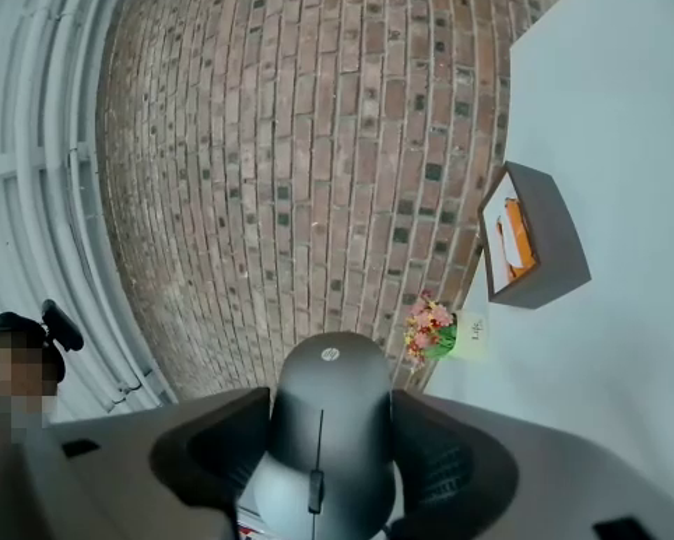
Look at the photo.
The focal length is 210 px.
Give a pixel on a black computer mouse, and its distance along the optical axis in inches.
(326, 427), 2.7 in
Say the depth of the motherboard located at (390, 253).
I can't spot any motherboard.
